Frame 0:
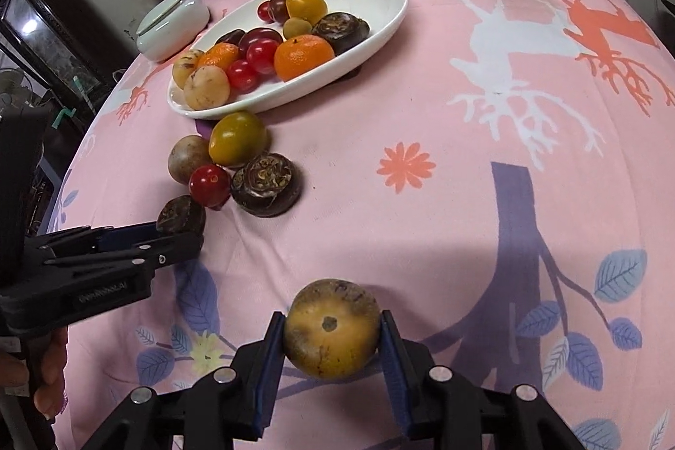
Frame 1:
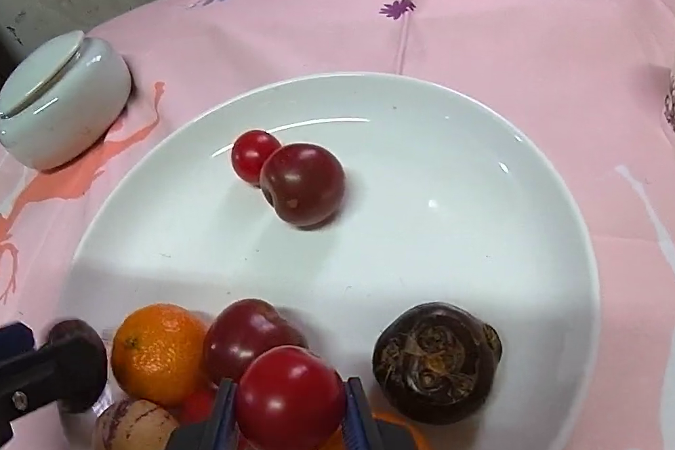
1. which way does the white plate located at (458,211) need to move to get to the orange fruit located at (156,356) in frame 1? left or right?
left
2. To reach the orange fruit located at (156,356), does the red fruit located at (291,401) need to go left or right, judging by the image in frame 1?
left
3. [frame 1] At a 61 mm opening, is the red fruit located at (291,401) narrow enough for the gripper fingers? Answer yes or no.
Yes.
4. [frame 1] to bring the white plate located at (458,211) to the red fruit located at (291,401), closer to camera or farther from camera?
closer
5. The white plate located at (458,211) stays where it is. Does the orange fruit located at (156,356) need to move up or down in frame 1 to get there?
up
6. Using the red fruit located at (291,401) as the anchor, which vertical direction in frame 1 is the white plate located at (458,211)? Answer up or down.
up
